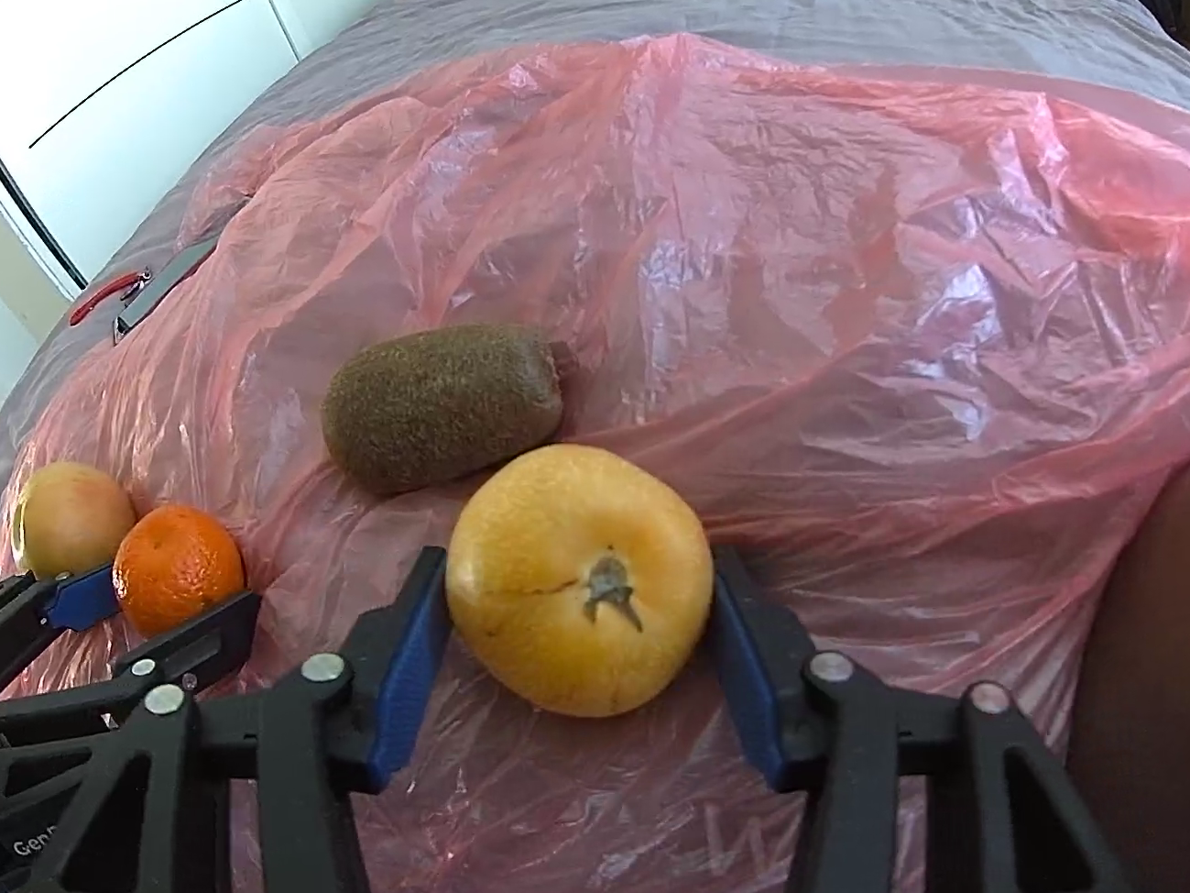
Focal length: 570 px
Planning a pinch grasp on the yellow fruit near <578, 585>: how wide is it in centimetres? ~5.0 cm
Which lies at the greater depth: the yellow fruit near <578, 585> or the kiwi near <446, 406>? the kiwi
